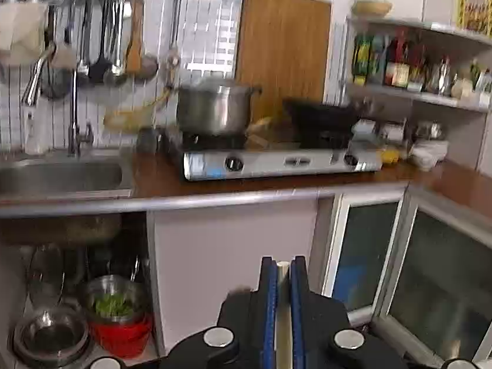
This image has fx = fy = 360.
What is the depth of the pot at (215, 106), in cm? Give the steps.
Physical size ≈ 22.9 cm
Edges: (177, 105), (249, 107)
Size in pixels = √((249 - 177)² + (107 - 105)²) = 72 px
Distance from the camera = focal length × physical size / size in pixels = 360 × 22.9 / 72 = 114.5 cm
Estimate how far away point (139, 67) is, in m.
1.193
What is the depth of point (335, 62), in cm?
165.9
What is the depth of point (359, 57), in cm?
164.1
